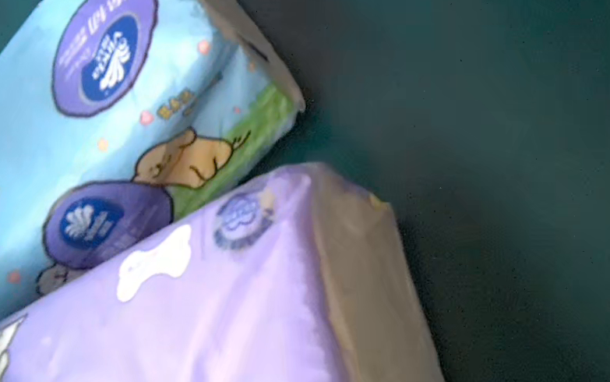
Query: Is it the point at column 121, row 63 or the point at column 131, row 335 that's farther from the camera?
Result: The point at column 121, row 63, by depth.
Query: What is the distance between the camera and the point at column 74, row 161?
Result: Depth: 15.7 centimetres.
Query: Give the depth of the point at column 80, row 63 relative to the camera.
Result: 16.9 centimetres or so.
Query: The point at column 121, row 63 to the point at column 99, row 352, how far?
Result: Roughly 8.3 centimetres.
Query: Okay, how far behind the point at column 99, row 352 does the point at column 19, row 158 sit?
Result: 5.9 centimetres.
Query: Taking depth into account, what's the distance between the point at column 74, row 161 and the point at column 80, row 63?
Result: Around 3.2 centimetres.
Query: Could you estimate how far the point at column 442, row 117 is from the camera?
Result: 15.9 centimetres.
